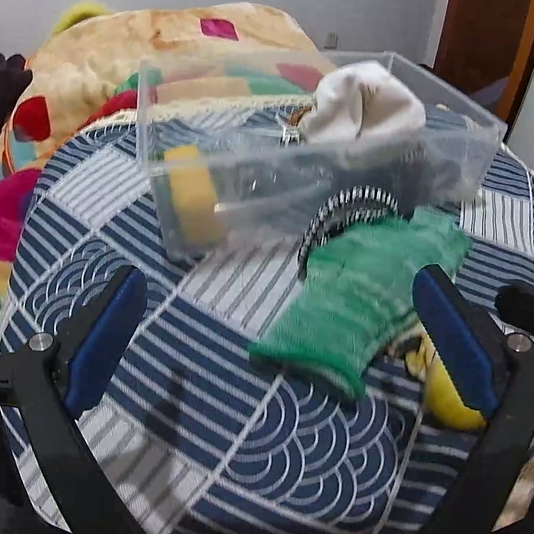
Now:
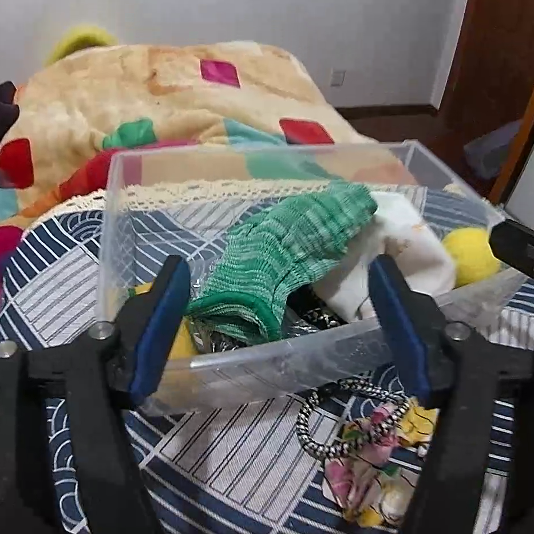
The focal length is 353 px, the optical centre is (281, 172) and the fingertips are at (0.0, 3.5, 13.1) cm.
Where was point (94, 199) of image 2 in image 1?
[115, 119]
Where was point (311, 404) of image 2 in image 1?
[311, 234]
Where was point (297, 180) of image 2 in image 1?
[294, 95]
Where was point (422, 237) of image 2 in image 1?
[391, 84]
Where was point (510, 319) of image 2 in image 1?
[492, 198]
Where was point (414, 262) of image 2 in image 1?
[385, 105]
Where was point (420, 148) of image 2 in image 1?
[400, 58]
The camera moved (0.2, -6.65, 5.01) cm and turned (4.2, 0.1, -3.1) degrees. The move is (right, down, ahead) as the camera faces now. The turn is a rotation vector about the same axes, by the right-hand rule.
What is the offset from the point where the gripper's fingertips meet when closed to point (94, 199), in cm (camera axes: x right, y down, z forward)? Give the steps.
Match in image 1: (115, 119)
Lens distortion: too large to triangulate
Depth ≈ 29.5 cm
Right of the camera ≈ -17.3 cm
Down from the camera ≈ 2.5 cm
Offset = (right, down, depth) − fingertips = (-17.3, 2.5, 29.5) − (0.0, 3.5, 13.1) = (-17.3, -1.0, 16.4) cm
Between the fingers? no
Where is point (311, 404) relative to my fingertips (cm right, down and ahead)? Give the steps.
Match in image 1: (311, 234)
Lens distortion: too large to triangulate
Depth ≈ 16.7 cm
Right of the camera ≈ 1.7 cm
Down from the camera ≈ 13.1 cm
Offset = (right, down, depth) − fingertips = (1.7, 13.1, 16.7) − (0.0, 3.5, 13.1) = (1.7, 9.6, 3.6) cm
Between the fingers? no
